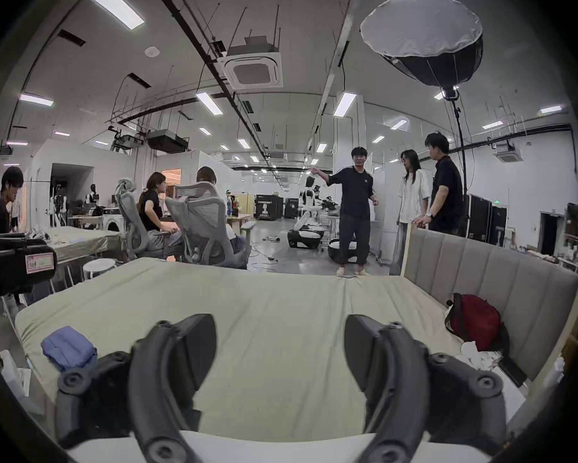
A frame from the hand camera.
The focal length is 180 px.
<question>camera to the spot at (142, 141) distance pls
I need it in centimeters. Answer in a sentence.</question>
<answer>The distance from the camera to the spot at (142, 141) is 509.2 cm.</answer>
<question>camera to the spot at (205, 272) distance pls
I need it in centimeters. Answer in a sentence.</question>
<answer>The distance from the camera to the spot at (205, 272) is 101.5 cm.</answer>
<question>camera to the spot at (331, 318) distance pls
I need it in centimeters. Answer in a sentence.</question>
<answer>The distance from the camera to the spot at (331, 318) is 64.9 cm.</answer>
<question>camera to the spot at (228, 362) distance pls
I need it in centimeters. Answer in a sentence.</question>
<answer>The distance from the camera to the spot at (228, 362) is 39.8 cm.</answer>
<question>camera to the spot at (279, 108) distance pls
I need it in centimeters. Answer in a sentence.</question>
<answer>The distance from the camera to the spot at (279, 108) is 632.6 cm.</answer>
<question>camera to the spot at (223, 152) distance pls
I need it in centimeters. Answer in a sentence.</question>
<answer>The distance from the camera to the spot at (223, 152) is 772.8 cm.</answer>
